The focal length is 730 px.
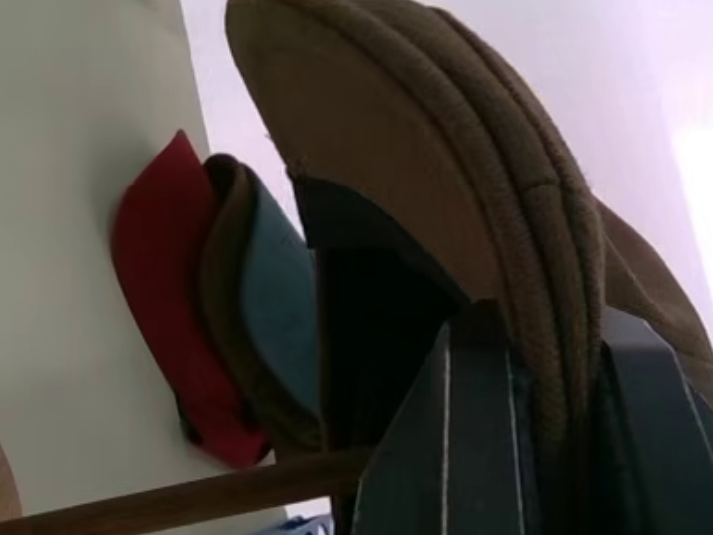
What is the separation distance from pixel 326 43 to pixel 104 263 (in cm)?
37.7

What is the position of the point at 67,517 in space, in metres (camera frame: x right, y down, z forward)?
(-0.074, 0.065, 0.195)

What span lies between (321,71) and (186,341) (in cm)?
36.7

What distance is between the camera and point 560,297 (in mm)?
71

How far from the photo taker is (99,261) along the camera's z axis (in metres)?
0.437

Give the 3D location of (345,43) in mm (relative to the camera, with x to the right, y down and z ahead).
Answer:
(-1, -28, 91)

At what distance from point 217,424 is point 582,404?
1.361ft

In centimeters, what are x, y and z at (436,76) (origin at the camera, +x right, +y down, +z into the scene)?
(0.9, -2.1, 8.2)

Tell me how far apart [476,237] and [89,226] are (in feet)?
1.310

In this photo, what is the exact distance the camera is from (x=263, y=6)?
0.354ft

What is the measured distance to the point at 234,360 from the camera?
1.477ft

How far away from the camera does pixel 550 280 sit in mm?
71

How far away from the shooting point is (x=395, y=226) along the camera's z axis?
12.1cm

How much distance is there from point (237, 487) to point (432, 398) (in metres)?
0.118

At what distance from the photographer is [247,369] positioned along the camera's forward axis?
1.476 ft

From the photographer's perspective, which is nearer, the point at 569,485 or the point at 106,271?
the point at 569,485

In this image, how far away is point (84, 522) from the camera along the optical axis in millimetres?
190

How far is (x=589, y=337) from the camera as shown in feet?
0.230
